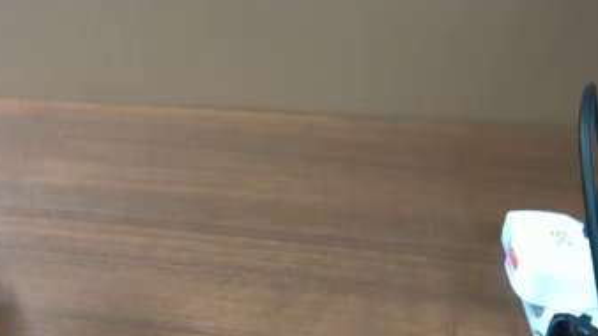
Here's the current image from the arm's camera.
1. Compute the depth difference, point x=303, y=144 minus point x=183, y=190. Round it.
approx. 3 inches
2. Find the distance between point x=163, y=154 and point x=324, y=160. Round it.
approx. 6 inches
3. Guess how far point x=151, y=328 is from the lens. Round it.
approx. 14 inches
